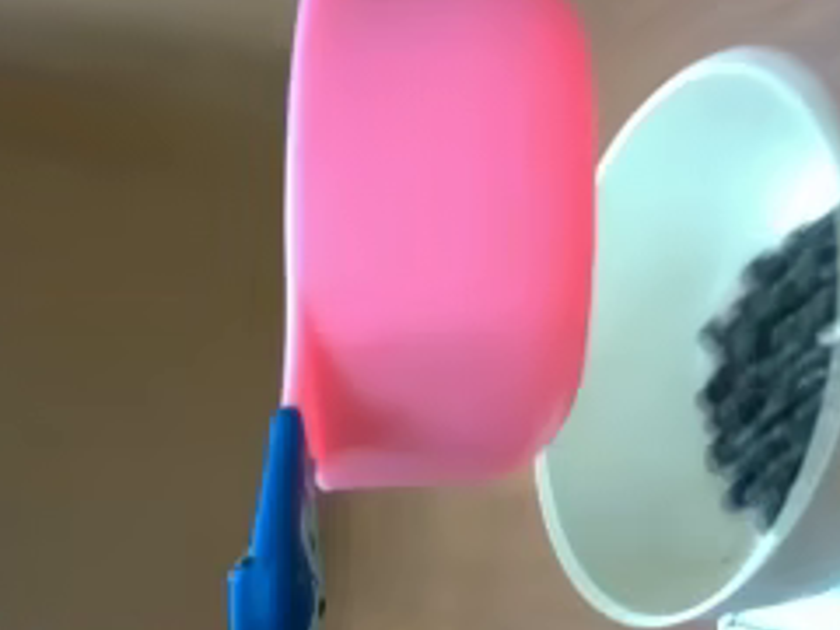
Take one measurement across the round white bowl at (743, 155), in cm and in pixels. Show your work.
True size: about 13.1 cm
Opposite edges: (725, 612), (834, 98)
Apparent size = sqrt((834 - 725)^2 + (612 - 98)^2) = 525 px
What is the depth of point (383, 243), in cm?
13.2
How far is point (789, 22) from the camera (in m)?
0.463
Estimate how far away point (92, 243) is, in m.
1.054
